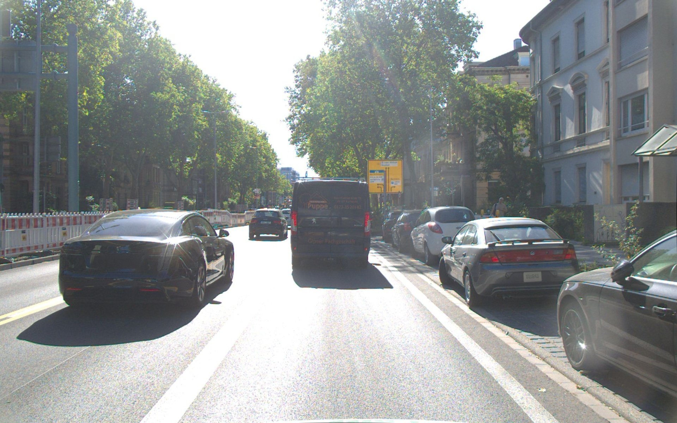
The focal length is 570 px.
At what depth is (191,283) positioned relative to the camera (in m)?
8.03

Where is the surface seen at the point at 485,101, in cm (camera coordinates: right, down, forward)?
(895, -645, 3611)

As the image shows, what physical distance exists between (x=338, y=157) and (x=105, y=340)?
157ft

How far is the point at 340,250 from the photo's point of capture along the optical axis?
45.7 ft

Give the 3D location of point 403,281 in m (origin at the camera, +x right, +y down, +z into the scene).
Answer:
(1.26, 1.49, 12.15)

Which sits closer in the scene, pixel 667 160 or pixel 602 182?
pixel 667 160

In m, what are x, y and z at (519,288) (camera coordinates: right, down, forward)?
(2.60, 1.13, 8.45)

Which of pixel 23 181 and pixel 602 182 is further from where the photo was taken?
pixel 23 181

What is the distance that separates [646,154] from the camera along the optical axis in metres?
20.9

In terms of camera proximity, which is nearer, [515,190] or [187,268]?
[187,268]

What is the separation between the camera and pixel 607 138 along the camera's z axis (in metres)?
27.9

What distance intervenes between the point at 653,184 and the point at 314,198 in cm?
1530

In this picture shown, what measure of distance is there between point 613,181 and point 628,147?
5.47 feet

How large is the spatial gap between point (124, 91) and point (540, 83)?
37.3m

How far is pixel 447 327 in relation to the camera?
752 centimetres

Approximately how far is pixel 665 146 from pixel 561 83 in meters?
13.3

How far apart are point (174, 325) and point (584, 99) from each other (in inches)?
1127

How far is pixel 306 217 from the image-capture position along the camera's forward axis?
1387cm

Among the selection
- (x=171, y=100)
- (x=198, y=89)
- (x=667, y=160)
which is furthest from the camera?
(x=198, y=89)

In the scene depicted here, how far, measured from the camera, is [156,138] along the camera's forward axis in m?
52.6

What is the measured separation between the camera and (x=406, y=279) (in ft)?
41.0

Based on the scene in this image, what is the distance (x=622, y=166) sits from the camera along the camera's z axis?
82.2ft

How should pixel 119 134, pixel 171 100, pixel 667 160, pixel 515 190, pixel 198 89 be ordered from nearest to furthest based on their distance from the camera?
pixel 667 160 < pixel 515 190 < pixel 171 100 < pixel 119 134 < pixel 198 89
